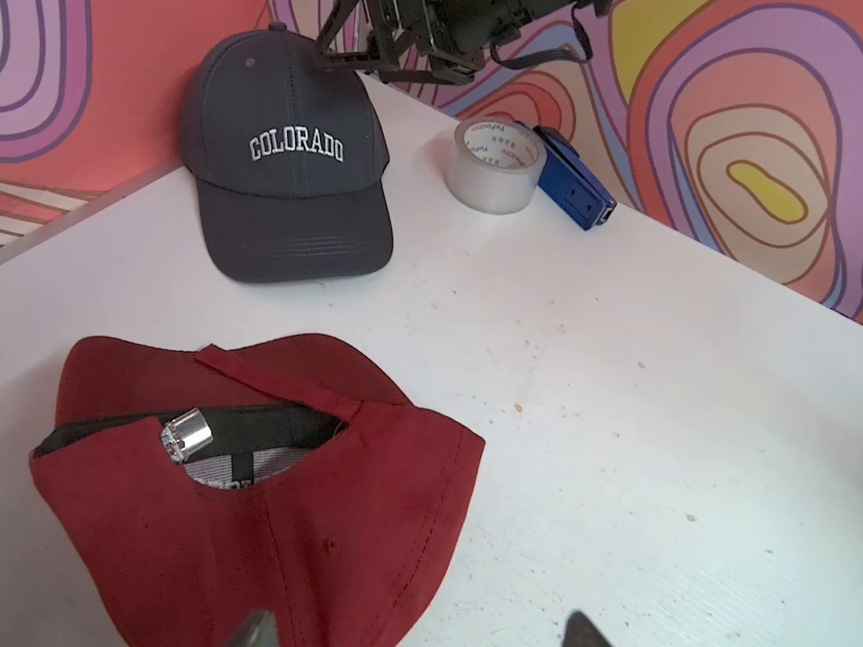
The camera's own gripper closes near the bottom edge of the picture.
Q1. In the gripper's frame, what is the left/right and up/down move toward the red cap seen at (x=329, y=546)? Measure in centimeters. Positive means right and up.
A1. [-4.1, -9.7]

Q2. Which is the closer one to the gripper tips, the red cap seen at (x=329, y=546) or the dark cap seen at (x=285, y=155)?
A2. red cap

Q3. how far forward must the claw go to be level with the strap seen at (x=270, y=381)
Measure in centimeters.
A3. 20.7

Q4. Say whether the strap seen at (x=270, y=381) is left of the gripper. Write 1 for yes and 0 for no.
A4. 1

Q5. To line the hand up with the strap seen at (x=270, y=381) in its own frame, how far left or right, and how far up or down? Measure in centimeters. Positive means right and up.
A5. [-8.8, -6.2]

